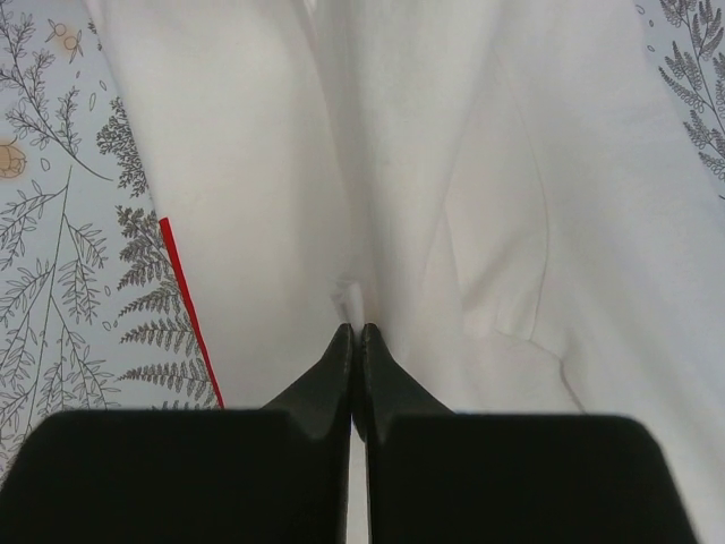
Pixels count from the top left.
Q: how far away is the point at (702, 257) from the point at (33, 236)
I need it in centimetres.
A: 32.0 cm.
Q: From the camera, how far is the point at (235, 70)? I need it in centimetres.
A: 21.3 cm.
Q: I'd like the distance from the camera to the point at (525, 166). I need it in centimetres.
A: 20.9 cm.
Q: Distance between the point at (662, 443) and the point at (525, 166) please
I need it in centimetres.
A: 13.9 cm.
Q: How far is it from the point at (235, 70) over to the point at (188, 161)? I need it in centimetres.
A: 5.1 cm.
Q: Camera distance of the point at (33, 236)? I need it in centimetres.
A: 21.6 cm.
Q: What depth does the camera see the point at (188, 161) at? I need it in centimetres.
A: 20.4 cm.
